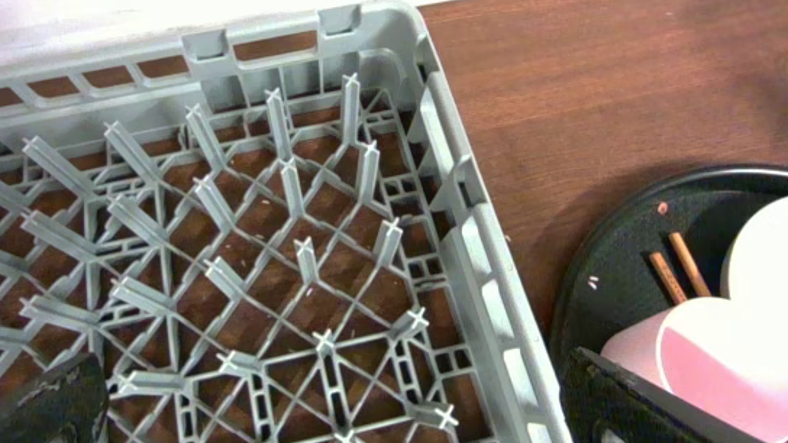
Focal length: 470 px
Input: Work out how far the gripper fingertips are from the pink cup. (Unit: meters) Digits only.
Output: 0.279
